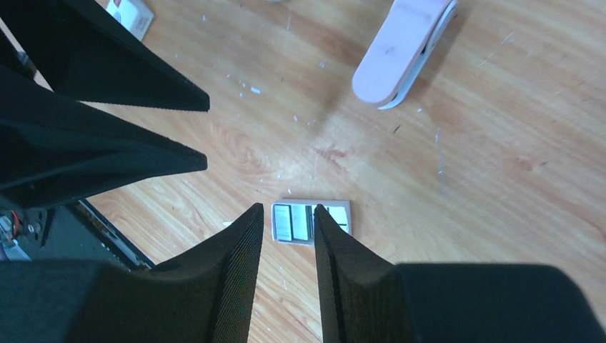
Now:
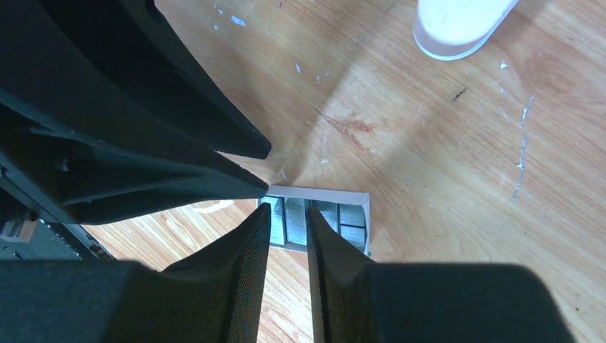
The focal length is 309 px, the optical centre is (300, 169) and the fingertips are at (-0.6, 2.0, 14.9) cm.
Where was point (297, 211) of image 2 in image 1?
[300, 214]
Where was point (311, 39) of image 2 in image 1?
[303, 100]
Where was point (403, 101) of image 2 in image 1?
[363, 135]
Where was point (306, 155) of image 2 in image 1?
[303, 175]
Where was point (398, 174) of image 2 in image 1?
[366, 184]
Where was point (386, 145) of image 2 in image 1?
[356, 165]
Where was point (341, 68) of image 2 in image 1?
[323, 117]
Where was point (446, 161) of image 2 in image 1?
[395, 173]
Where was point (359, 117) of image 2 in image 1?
[337, 147]
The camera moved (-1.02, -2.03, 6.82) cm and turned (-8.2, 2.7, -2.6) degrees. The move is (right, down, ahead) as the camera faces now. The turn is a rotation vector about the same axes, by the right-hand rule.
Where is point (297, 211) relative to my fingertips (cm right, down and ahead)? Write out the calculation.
Match in image 1: (300, 214)
Lens distortion: small
Without the rotation = (300, 214) rotated by (8.2, -2.7, 2.6) degrees = (284, 169)
Shift in y = 169 - 211 = -42 px
Pixels from centre = 169 - 169 = 0 px
Depth = (focal length * move down - pixels from centre * move ahead) / shift = (309 * (-2.03) - 0 * 6.82) / (-42) = (-627.27 - 0) / (-42) = -627.27 / (-42) = 14.9 cm
Right of the camera = (x - centre x) * depth / focal length = (297 - 300) * 14.9 / 309 = -0.1 cm
Down from the camera = (y - centre y) * depth / focal length = (211 - 169) * 14.9 / 309 = 2.0 cm
Offset = (right, down, depth) - fingertips = (-0.1, 2.0, 14.9) - (-0.6, 2.0, 14.9) = (0.5, 0.0, 0.0) cm
If I closed now, would that point be between the fingertips? yes
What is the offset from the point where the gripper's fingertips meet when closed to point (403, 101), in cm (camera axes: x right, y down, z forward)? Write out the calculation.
Match in image 1: (363, 135)
Lens distortion: small
Without the rotation = (363, 135) rotated by (8.2, -2.7, 2.6) degrees = (352, 92)
Shift in x = 352 - 403 = -51 px
Pixels from centre = 352 - 300 = 52 px
Depth = (focal length * move right - pixels from centre * move ahead) / shift = (309 * (-1.02) - 52 * 6.82) / (-51) = (-315.18 - 354.64) / (-51) = -669.82 / (-51) = 13.1 cm
Right of the camera = (x - centre x) * depth / focal length = (403 - 300) * 13.1 / 309 = 4.4 cm
Down from the camera = (y - centre y) * depth / focal length = (101 - 169) * 13.1 / 309 = -2.9 cm
Offset = (right, down, depth) - fingertips = (4.4, -2.9, 13.1) - (-0.6, 2.0, 14.9) = (5.0, -4.9, -1.8) cm
If I closed now, would that point be between the fingertips? no
